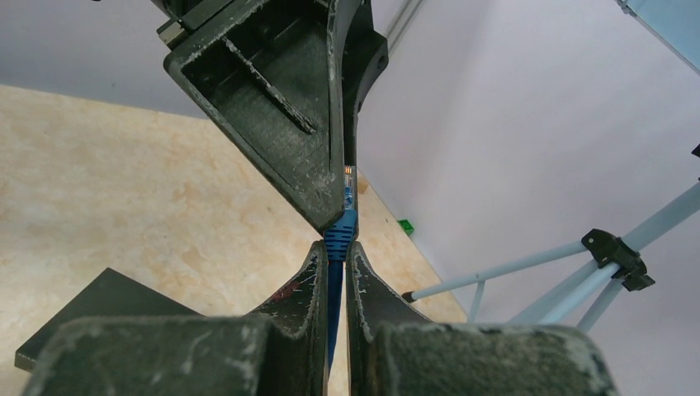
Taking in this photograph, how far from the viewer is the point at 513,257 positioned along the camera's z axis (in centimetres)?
65.9

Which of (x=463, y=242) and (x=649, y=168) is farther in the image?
(x=463, y=242)

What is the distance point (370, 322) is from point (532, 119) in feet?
2.205

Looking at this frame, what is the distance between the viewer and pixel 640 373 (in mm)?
517

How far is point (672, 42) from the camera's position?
29.4 cm

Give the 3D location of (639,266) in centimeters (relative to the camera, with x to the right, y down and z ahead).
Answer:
(28.7, 6.5, 35.1)

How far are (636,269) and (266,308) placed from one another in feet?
1.327

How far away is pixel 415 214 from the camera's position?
803 mm

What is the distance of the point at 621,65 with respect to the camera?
1.786 feet

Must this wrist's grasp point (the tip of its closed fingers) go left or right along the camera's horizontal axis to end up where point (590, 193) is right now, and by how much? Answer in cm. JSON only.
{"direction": "right", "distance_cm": 39.5}

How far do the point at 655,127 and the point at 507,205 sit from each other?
24.5 cm

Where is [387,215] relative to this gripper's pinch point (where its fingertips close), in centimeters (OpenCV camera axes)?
(8.6, 1.3, 64.5)

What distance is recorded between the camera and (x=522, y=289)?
0.654 m

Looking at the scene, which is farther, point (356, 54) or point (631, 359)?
point (631, 359)

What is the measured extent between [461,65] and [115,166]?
2.106 feet

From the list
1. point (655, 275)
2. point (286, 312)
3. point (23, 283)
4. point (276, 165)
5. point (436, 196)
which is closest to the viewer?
point (286, 312)

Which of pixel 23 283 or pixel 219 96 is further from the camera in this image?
pixel 23 283

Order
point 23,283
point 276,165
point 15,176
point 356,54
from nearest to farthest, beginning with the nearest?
point 276,165
point 356,54
point 23,283
point 15,176

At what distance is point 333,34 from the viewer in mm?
135

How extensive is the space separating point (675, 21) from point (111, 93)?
0.772m

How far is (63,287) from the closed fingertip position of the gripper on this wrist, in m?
0.350

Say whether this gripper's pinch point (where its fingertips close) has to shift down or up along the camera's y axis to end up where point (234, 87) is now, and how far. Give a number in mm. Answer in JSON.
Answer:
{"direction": "up", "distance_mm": 65}

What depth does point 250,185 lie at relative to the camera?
620 mm

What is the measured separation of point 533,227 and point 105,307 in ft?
2.092

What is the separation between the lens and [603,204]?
1.848ft

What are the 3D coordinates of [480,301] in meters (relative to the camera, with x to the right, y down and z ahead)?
(0.185, 0.144, 0.508)

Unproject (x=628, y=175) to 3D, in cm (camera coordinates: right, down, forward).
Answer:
(42.6, -3.9, 54.0)
